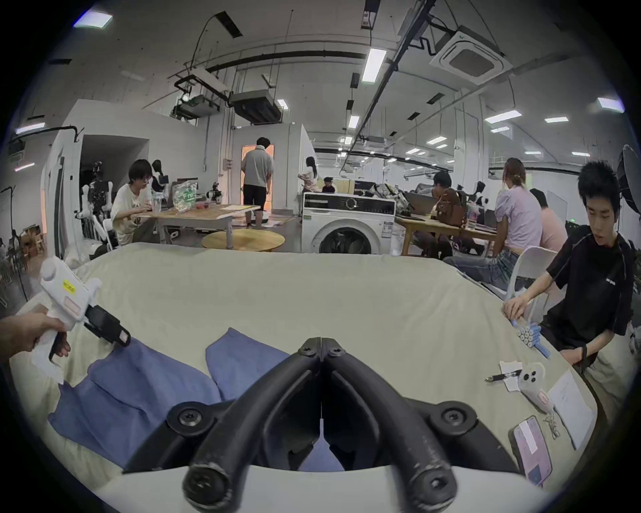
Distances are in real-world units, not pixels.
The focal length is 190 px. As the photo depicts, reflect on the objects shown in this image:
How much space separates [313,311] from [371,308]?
0.509 ft

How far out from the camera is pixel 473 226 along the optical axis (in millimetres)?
1081

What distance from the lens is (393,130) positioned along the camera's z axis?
653.3cm

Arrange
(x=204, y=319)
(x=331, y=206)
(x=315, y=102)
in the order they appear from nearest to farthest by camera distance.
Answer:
(x=204, y=319), (x=331, y=206), (x=315, y=102)

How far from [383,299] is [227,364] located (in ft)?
1.433

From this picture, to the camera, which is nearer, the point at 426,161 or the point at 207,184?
the point at 207,184

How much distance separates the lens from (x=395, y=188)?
136.1 cm

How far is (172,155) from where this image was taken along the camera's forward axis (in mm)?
3578

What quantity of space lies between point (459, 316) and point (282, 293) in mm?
521

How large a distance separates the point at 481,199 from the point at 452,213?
295.4 centimetres

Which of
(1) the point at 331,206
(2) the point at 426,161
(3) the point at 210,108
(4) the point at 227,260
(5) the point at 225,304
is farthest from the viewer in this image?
(2) the point at 426,161

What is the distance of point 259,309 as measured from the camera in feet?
1.469

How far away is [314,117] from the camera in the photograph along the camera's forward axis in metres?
6.168

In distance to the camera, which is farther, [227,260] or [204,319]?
[227,260]

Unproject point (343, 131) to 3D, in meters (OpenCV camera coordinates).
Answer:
(0.913, -4.990, 6.485)

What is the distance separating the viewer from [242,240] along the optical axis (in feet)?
5.304

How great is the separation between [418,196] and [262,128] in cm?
580.5

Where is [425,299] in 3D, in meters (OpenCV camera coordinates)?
(0.326, 0.132, 0.523)

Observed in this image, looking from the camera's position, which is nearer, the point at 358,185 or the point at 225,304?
the point at 225,304

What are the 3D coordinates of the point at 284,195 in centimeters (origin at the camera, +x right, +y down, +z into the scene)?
(-116.2, -198.0, 584.0)

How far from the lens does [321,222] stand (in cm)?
116.4

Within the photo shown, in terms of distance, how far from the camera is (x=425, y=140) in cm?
603.6

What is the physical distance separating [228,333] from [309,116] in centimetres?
812.1
